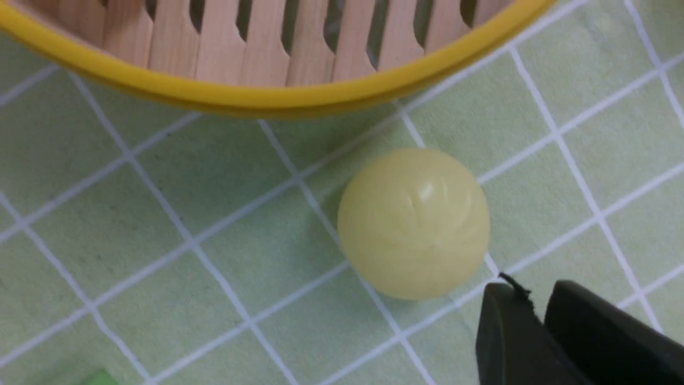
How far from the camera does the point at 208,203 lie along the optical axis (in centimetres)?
18.3

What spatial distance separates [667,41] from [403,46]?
10.9 centimetres

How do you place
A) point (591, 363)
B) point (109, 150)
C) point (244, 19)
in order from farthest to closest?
point (109, 150) → point (244, 19) → point (591, 363)

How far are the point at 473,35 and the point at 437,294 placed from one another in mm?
86

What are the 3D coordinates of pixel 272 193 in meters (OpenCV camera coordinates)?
(-0.028, -0.002, 0.184)

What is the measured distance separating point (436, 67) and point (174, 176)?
0.110 metres

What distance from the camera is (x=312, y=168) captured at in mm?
183

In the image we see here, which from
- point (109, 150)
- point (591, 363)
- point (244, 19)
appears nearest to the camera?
point (591, 363)

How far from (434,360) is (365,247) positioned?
0.240ft

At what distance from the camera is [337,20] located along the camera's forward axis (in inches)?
6.57

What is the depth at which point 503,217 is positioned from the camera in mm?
191

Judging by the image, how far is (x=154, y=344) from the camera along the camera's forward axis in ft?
0.629

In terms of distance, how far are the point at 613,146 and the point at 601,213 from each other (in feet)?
0.087

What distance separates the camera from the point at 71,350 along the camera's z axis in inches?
7.47

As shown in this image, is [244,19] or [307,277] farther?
[307,277]

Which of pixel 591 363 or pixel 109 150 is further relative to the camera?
pixel 109 150

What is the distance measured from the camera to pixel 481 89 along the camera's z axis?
0.596 ft

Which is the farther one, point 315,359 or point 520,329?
point 315,359

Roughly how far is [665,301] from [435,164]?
127 mm

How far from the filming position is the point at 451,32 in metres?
0.150

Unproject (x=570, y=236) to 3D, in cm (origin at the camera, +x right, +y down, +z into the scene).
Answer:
(9.0, 1.5, 19.4)

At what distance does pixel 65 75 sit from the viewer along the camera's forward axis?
6.76 inches

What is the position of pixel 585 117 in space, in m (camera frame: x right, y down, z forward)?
(0.092, -0.031, 0.186)
